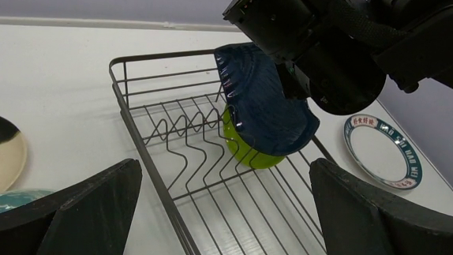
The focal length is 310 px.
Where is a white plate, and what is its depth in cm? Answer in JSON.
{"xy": [378, 148], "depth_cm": 69.0}
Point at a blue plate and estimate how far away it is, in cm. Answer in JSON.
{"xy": [278, 125], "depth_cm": 41.8}
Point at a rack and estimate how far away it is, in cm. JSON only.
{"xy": [246, 223], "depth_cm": 45.5}
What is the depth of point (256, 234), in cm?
44.9
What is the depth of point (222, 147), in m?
0.528
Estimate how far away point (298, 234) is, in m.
0.478
